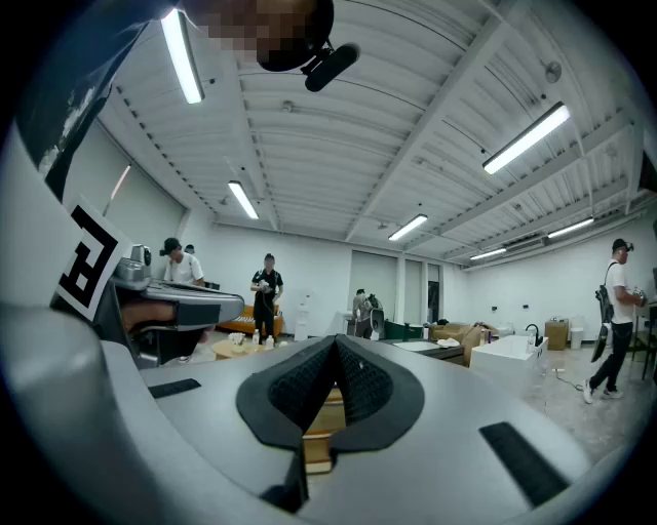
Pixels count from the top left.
<question>For this image, determine the depth of the surface at <350, 173>.</question>
<answer>roughly 2.02 m</answer>
<question>Could you estimate how far the surface at <451, 288> is from the camera?</question>
<answer>roughly 4.48 m</answer>
<question>depth of the surface at <425, 218></question>
<answer>roughly 2.27 m</answer>
<question>Of the surface at <353, 192> and the surface at <231, 185>, which sits deeper in the scene?</question>
<answer>the surface at <353, 192></answer>
<question>Depth ordering question: the surface at <254, 284> in front of the surface at <217, 145> relative to the camera?</question>
<answer>nope</answer>
<question>In three-dimensional space, how far apart are the surface at <425, 218> and the surface at <254, 284>?</question>
<answer>roughly 3.03 m</answer>
